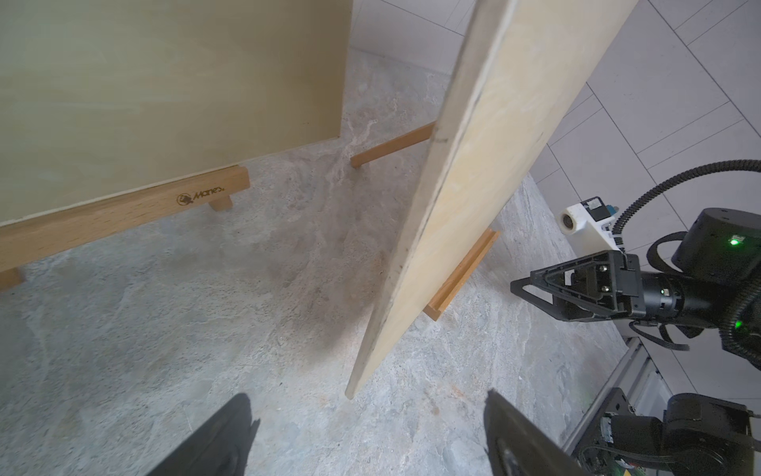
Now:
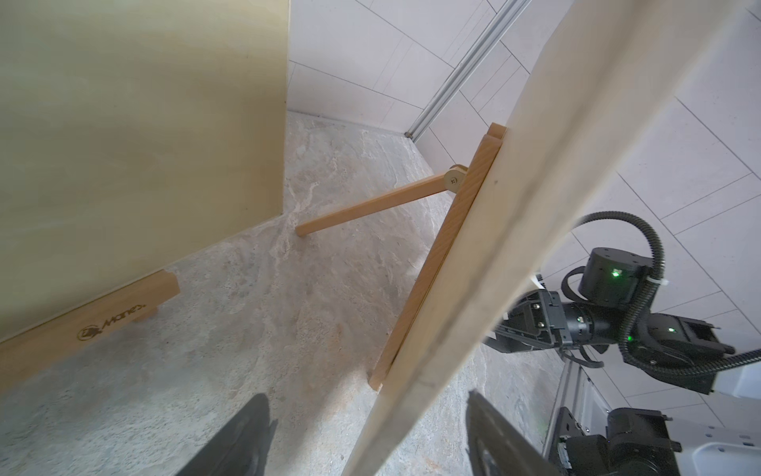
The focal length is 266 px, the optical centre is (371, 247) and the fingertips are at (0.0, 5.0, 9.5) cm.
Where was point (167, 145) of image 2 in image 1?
[245, 42]
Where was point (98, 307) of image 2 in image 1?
[191, 182]
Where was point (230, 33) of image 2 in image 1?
out of view
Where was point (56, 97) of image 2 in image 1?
out of view
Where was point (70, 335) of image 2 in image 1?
[172, 198]
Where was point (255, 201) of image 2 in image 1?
[315, 117]
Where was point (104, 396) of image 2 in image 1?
[193, 260]
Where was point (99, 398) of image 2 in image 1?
[190, 260]
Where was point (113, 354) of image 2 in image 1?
[199, 232]
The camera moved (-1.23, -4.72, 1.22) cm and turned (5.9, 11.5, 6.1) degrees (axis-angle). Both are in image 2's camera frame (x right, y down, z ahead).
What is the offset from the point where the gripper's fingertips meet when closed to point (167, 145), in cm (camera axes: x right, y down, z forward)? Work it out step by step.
Same point in image 1: (245, 42)
Lens distortion: small, but non-square pixels can throw off triangulation
Depth by eye ≈ 17.5 cm
Right of the camera ≈ -13.4 cm
Down from the camera ≈ -6.3 cm
From the fingertips = (right, down, depth) - fingertips = (-13.4, -6.3, 17.5) - (0.0, 5.0, 9.5) = (-13.4, -11.3, 8.0) cm
Between the fingers? no
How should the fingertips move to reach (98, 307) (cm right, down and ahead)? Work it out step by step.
Same point in image 1: (191, 182)
Lens distortion: small, but non-square pixels can throw off triangulation
Depth by eye ≈ 17.6 cm
Right of the camera ≈ -18.1 cm
Down from the camera ≈ 3.7 cm
From the fingertips = (right, down, depth) - fingertips = (-18.1, 3.7, 17.6) - (0.0, 5.0, 9.5) = (-18.1, -1.3, 8.1) cm
Between the fingers? no
